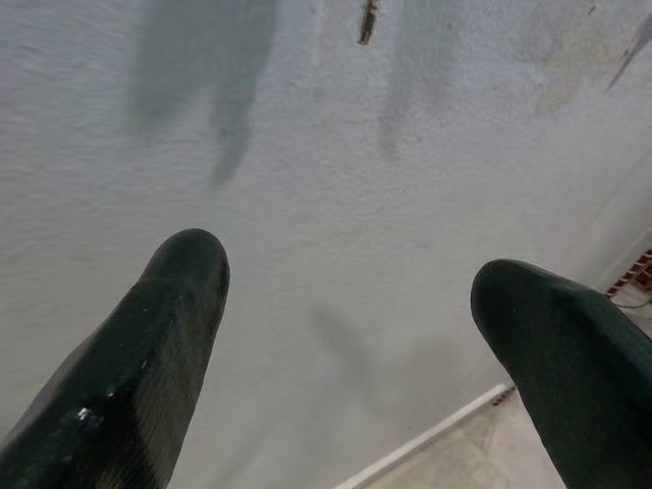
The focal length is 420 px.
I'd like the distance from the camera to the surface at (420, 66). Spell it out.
Sixteen centimetres.
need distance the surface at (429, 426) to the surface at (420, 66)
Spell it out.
Eighty-seven centimetres.
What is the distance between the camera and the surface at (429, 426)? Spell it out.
Eighty-eight centimetres.
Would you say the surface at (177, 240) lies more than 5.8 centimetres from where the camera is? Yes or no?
Yes.
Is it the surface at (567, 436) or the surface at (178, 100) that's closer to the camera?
The surface at (567, 436).
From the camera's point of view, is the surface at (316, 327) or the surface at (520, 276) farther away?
The surface at (316, 327).
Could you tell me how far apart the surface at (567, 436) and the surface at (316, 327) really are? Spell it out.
Nineteen centimetres.
